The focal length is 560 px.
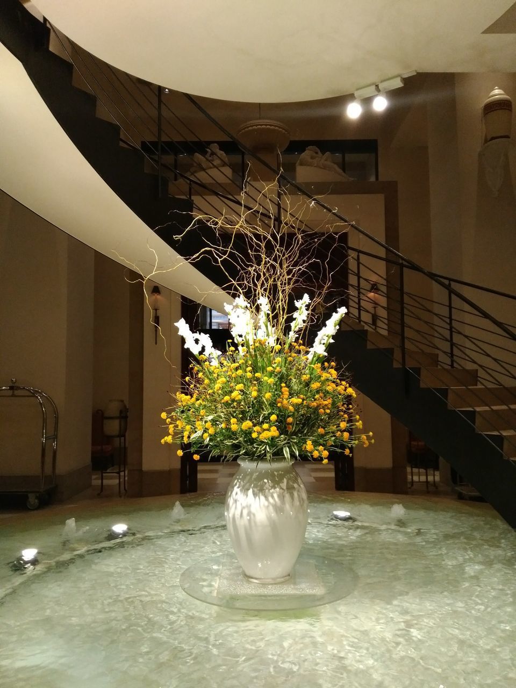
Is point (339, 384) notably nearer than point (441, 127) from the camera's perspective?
Yes

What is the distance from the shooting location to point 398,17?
11.9ft

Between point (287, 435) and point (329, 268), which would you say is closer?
point (287, 435)

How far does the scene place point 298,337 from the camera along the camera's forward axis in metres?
4.89

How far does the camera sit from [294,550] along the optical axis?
244 cm

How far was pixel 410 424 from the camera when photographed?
3820 mm

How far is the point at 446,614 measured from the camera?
7.33 ft

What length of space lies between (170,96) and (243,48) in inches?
194

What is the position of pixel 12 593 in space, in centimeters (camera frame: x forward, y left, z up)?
(245, 107, -109)

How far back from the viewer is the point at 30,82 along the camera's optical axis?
107 inches

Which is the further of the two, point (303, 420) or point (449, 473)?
point (449, 473)

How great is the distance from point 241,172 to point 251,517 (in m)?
6.38

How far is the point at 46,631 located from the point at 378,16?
12.6 ft

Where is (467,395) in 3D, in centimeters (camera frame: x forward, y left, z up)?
(401, -150, -37)

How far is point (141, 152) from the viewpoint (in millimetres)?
3959

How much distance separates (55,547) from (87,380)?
443 centimetres

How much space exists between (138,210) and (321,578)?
8.46 ft

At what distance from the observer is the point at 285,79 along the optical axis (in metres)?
4.37

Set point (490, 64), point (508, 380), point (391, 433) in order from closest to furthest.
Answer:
point (490, 64) < point (508, 380) < point (391, 433)

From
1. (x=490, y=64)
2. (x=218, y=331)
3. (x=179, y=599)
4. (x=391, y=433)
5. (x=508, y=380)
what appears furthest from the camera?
(x=218, y=331)

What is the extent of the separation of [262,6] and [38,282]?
4.33 meters

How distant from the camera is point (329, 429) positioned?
2539 mm

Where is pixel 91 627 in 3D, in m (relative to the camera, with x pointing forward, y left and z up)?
(2.12, 0.63, -1.07)
